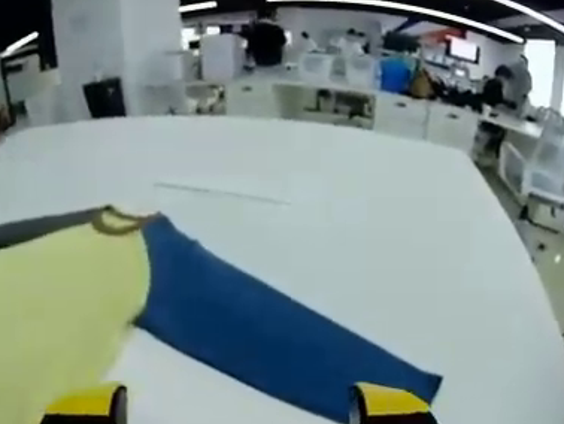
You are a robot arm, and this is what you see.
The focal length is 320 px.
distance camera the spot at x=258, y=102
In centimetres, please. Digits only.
243
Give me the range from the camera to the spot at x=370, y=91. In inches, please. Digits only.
85
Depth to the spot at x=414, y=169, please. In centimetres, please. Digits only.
74
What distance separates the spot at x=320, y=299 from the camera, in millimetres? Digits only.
346
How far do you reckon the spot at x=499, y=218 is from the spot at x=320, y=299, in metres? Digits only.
0.46
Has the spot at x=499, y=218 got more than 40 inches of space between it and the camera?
No
